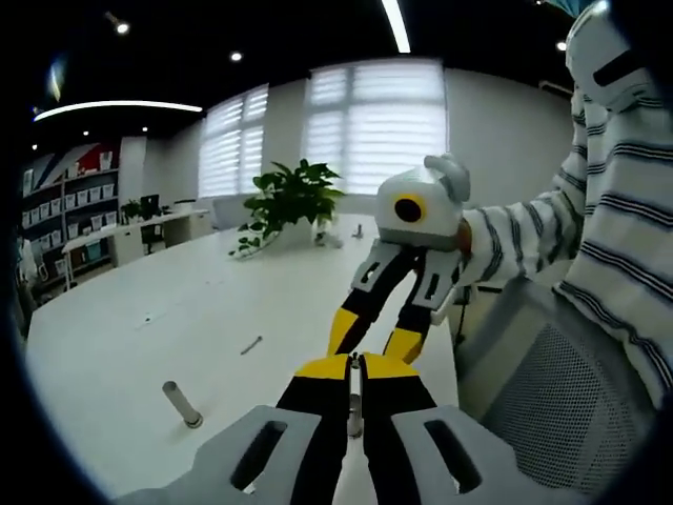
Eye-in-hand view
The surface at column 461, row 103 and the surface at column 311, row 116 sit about 180.2 centimetres from each other.
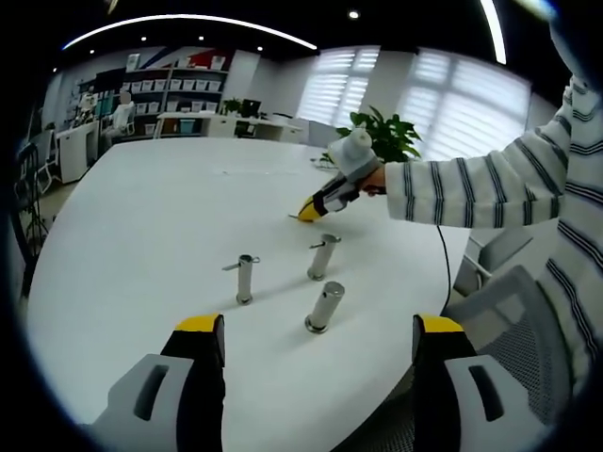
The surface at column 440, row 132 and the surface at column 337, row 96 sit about 199.3 centimetres from each other.
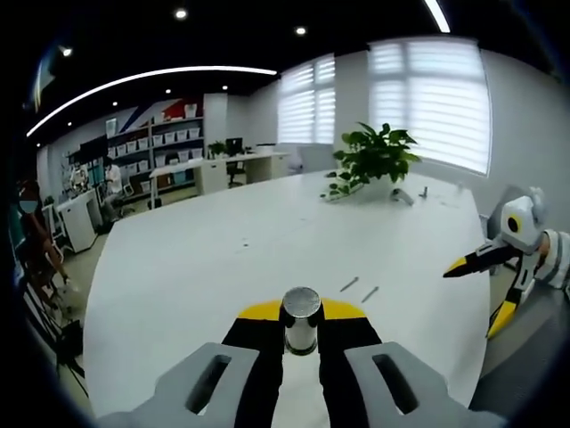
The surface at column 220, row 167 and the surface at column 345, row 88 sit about 229.9 centimetres from each other.
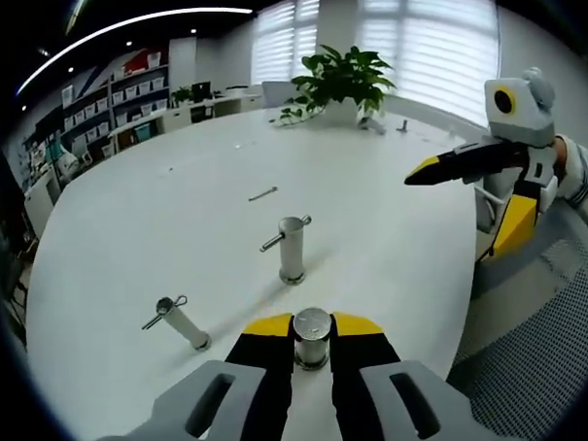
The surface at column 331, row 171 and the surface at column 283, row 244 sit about 27.0 centimetres from each other.
